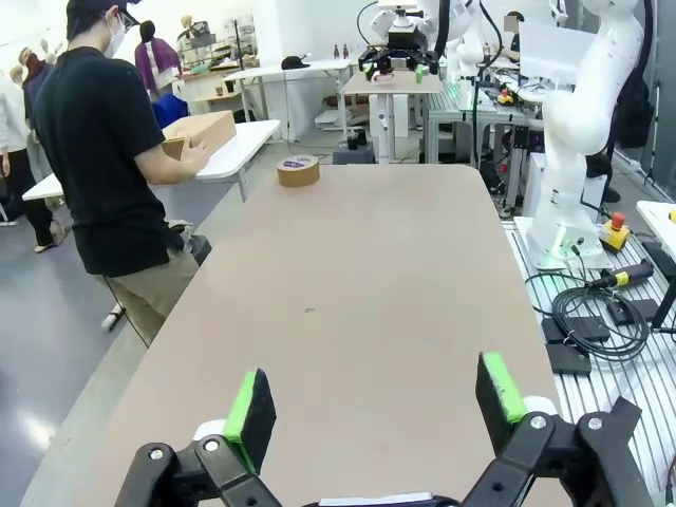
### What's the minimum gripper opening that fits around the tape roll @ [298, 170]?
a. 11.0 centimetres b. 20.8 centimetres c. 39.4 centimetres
a

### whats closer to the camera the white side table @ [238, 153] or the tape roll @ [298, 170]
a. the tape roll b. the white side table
a

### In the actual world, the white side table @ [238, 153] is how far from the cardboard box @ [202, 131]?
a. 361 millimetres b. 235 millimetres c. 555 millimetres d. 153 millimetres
d

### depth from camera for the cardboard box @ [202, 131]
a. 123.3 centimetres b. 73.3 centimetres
a

